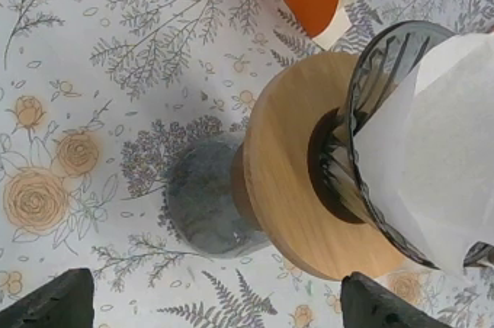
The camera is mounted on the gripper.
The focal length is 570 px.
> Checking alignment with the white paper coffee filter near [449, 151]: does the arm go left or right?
Right, I think.
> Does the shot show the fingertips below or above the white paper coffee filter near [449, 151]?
The fingertips appear below the white paper coffee filter near [449, 151] in the shot.
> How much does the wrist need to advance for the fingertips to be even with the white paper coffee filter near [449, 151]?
3.0 in or so.
